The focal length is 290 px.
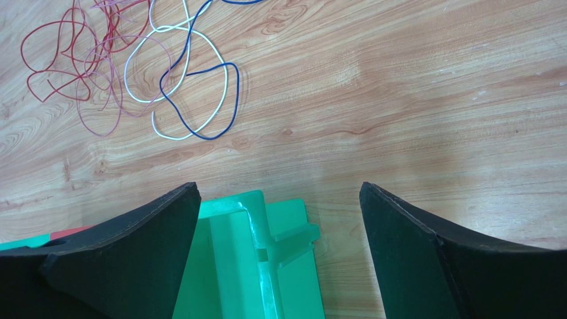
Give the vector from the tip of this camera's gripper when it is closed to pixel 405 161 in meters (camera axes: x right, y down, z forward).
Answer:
(0.087, -0.015, 0.046)

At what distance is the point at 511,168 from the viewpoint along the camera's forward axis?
16.7cm

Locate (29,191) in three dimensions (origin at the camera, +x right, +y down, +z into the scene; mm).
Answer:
(-420, 56, 473)

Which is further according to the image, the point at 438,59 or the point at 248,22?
the point at 248,22

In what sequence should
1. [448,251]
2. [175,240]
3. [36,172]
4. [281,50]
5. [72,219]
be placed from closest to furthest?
[448,251], [175,240], [281,50], [72,219], [36,172]

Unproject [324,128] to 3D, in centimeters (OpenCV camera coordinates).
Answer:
(3.5, -2.3, 22.6)

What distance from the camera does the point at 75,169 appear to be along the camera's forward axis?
0.407 meters

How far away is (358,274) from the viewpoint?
8.12 inches

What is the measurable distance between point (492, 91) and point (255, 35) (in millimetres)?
192

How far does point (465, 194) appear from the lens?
17.7 centimetres

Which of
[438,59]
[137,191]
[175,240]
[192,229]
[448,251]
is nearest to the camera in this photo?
[448,251]

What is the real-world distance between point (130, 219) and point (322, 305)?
0.174 meters

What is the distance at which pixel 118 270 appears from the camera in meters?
0.077

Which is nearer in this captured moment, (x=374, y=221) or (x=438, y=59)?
(x=374, y=221)

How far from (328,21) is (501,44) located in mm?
119

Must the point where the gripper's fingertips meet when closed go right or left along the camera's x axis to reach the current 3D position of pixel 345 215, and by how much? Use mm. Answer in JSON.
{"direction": "right", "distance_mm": 50}

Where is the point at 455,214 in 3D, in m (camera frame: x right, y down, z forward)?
(0.111, 0.036, 0.179)

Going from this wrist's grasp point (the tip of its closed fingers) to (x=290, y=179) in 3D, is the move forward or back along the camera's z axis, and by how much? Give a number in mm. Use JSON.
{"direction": "forward", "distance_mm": 88}

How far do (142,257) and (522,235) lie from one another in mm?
198

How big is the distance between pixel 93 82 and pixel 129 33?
0.303 ft

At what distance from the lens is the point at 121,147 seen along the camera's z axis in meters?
0.356

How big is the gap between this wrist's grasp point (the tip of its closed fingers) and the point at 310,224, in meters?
0.077

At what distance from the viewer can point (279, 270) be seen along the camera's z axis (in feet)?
0.520

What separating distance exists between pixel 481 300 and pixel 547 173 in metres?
0.147

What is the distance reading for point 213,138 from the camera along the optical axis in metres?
0.281

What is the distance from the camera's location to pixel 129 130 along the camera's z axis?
349mm

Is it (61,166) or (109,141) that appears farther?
(61,166)
